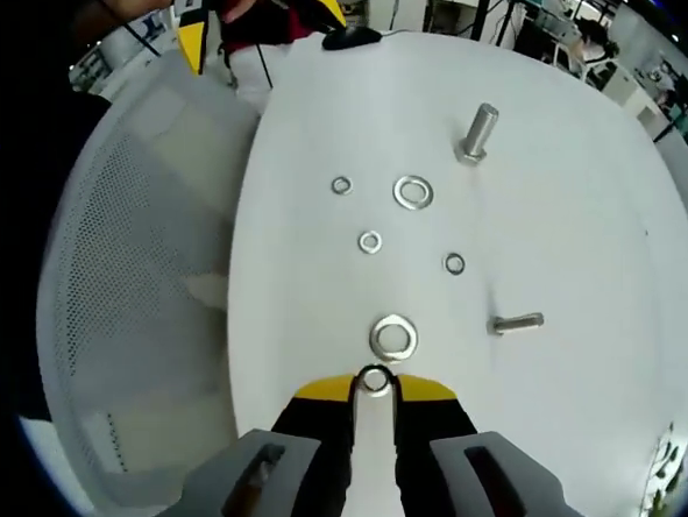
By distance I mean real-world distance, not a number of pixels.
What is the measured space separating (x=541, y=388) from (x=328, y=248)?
22.1 centimetres

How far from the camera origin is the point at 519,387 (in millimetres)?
142

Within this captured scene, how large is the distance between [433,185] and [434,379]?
0.531 ft

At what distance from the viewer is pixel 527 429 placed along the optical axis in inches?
5.01

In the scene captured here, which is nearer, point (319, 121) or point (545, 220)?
point (545, 220)

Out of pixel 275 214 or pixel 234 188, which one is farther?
pixel 234 188

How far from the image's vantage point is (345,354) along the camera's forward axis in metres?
0.169

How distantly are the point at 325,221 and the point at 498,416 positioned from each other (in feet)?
0.710

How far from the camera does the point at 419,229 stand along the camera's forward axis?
0.632ft

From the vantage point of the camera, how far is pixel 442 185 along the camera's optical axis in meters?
0.204

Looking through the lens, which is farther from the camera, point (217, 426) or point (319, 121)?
point (319, 121)

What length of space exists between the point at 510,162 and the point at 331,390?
0.269 m

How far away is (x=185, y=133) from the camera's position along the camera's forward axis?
7.18 inches

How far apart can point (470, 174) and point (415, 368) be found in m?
0.182

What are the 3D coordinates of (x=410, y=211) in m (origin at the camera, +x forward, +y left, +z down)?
(0.198, -0.055, -0.040)

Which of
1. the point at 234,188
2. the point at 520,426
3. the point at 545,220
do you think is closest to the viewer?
the point at 520,426

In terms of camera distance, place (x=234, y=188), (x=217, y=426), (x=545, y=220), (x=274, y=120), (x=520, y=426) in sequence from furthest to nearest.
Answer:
(x=274, y=120) > (x=234, y=188) > (x=545, y=220) > (x=217, y=426) > (x=520, y=426)

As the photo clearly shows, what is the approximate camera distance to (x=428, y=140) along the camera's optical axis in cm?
22.3

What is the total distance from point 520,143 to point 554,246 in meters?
0.134

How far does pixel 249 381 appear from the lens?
16.8 cm

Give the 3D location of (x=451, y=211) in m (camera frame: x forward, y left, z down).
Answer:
(0.195, -0.091, -0.041)

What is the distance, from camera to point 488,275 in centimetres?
17.4

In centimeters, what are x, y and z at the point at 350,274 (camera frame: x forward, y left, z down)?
(18.7, -0.5, 1.2)
